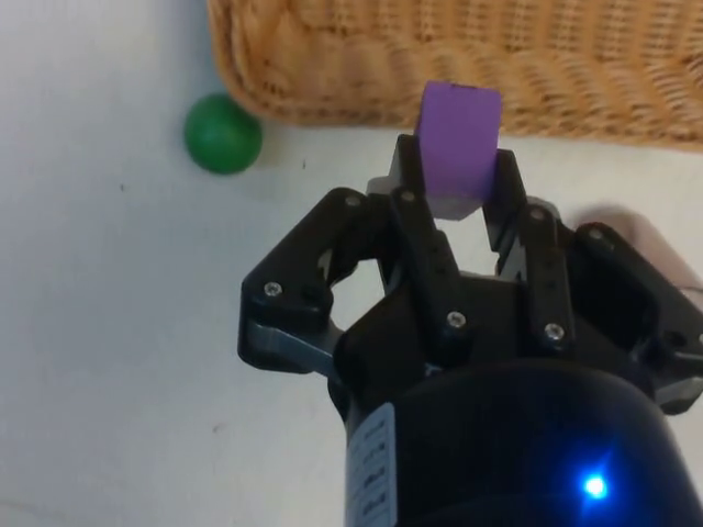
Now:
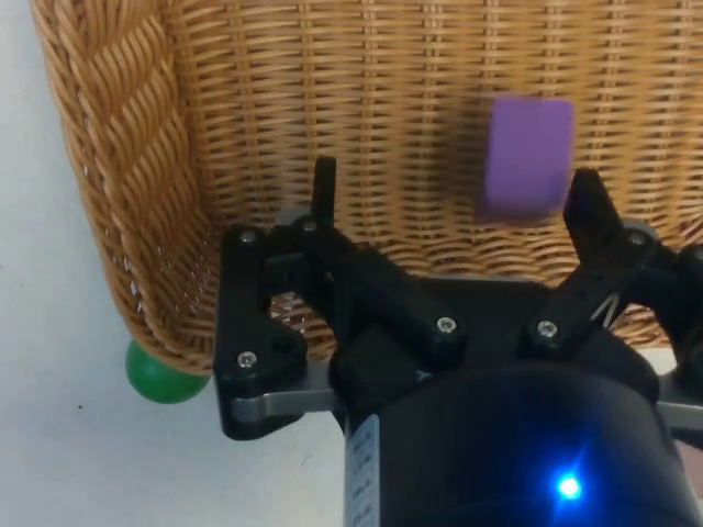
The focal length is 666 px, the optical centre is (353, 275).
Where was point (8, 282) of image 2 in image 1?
[84, 39]
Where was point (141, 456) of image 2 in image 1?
[171, 247]
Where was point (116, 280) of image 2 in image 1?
[217, 1]
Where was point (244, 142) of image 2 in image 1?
out of view
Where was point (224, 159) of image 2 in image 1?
out of view
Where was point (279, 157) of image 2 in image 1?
out of view
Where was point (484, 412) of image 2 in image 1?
on the gripper
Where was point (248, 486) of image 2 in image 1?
hidden
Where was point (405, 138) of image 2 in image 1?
out of view
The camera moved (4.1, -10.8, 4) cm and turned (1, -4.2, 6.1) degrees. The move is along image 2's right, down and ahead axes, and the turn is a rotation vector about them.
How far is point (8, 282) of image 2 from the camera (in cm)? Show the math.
In image 1: (84, 39)
Lens distortion: small
Corrected for the turn = (84, 39) rotated by (-1, 4.2, -6.1) degrees = (119, 85)
Parallax in y = 85 - 282 = -197 px
Pixels from centre = 85 - 275 = -190 px
Depth = (focal length * move down - pixels from centre * move ahead) / parallax = (666 * (-10.8) - (-190) * 4) / (-197) = (-7192.8 - (-760)) / (-197) = -6432.8 / (-197) = 32.7 cm
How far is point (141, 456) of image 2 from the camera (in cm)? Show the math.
In image 1: (171, 247)
Lens distortion: small
Corrected for the turn = (171, 247) rotated by (-1, 4.2, -6.1) degrees = (221, 276)
Parallax in y = 276 - 456 = -180 px
Pixels from centre = 276 - 275 = 1 px
Depth = (focal length * move down - pixels from centre * move ahead) / parallax = (666 * (-10.8) - 1 * 4) / (-180) = (-7192.8 - 4) / (-180) = -7196.8 / (-180) = 40.0 cm
